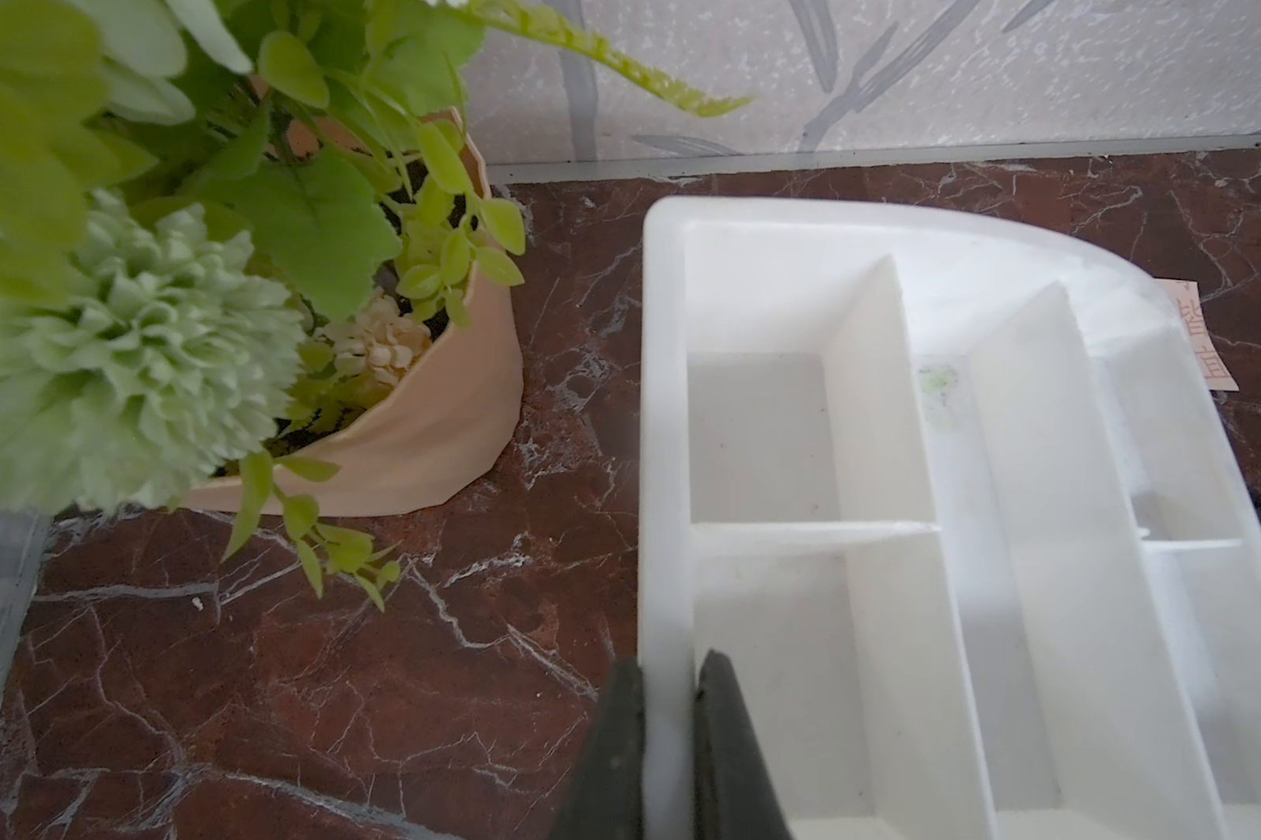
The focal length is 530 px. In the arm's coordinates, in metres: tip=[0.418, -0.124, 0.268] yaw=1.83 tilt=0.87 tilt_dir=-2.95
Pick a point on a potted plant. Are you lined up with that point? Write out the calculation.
Potted plant: at (220, 241)
Spot straight below the gripper: (674, 683)
Offset right in the image ≈ -0.097 m
Offset up in the image ≈ 0.080 m
Image right, in the arm's axes = (cos(yaw), sin(yaw)) = (cos(1.83), sin(1.83)) = (-0.256, 0.967)
Image up, in the arm's axes = (-sin(yaw), cos(yaw)) = (-0.967, -0.256)
Move = offset right × image right + offset up × image up = -0.097 × (-0.256, 0.967) + 0.080 × (-0.967, -0.256) = (-0.053, -0.114) m
New position = tip + move = (0.418, -0.124) + (-0.053, -0.114) = (0.365, -0.238) m
Distance to move = √((-0.053)² + (-0.114)²) = 0.126 m
Lined up (within 0.02 m)? 0.126 ≥ 0.02, so no
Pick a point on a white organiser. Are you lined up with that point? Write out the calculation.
White organiser: at (910, 597)
Spot straight below the gripper: (674, 683)
Offset right in the image ≈ 0.060 m
Offset up in the image ≈ 0.014 m
Image right, in the arm's axes = (cos(yaw), sin(yaw)) = (cos(1.83), sin(1.83)) = (-0.256, 0.967)
Image up, in the arm's axes = (-sin(yaw), cos(yaw)) = (-0.967, -0.256)
Move = offset right × image right + offset up × image up = 0.060 × (-0.256, 0.967) + 0.014 × (-0.967, -0.256) = (-0.029, 0.054) m
New position = tip + move = (0.418, -0.124) + (-0.029, 0.054) = (0.389, -0.070) m
Distance to move = √((-0.029)² + 0.054²) = 0.061 m
Lined up (within 0.02 m)? 0.061 ≥ 0.02, so no
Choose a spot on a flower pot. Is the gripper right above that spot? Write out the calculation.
Flower pot: at (426, 442)
Spot straight below the gripper: (674, 683)
Offset right in the image ≈ -0.098 m
Offset up in the image ≈ 0.078 m
Image right, in the arm's axes = (cos(yaw), sin(yaw)) = (cos(1.83), sin(1.83)) = (-0.256, 0.967)
Image up, in the arm's axes = (-sin(yaw), cos(yaw)) = (-0.967, -0.256)
Move = offset right × image right + offset up × image up = -0.098 × (-0.256, 0.967) + 0.078 × (-0.967, -0.256) = (-0.050, -0.115) m
New position = tip + move = (0.418, -0.124) + (-0.050, -0.115) = (0.368, -0.239) m
Distance to move = √((-0.050)² + (-0.115)²) = 0.125 m
Lined up (within 0.02 m)? 0.125 ≥ 0.02, so no
